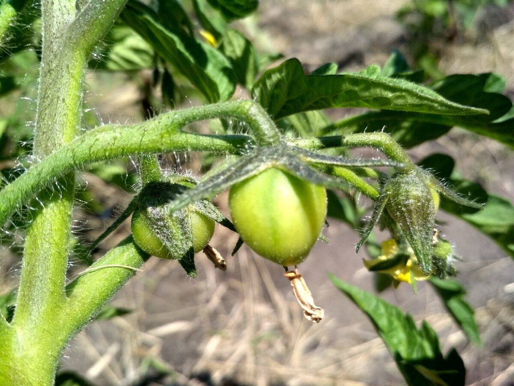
Please tell me the depth of the hairy stem at [361, 142] as seen from the camera. Round it. Tell me briefly. Answer: Somewhere near 6 in.
Is the yellow tomato flower at [398, 268] further away from the camera than the unripe green tomato at [278, 215]? Answer yes or no. Answer: yes
How far is the point at [83, 143] from me, looking through this camera? Round it. Answer in a sentence. Answer: The depth is 5 in.
How far does the dried flower remnant at [304, 296] lie from the point of view of this shot? Round it. Tell me briefly. Answer: Close to 6 in.
Say the depth of the point at [62, 196]. Round it. Answer in a sentence. Answer: I'd estimate 6 in.
Pick the nearer of the point at [291, 153] and the flower bud. Tell me briefly. Answer: The point at [291, 153], I think.
For this image, determine the depth of the green leaf at [346, 91]. Round it. Tell me briefly. Answer: Approximately 6 in.
How much distance lies between the point at [83, 143] and the dried flower remnant at [304, 296], point to point? Round it. Tell me briefly. Answer: About 2 in.
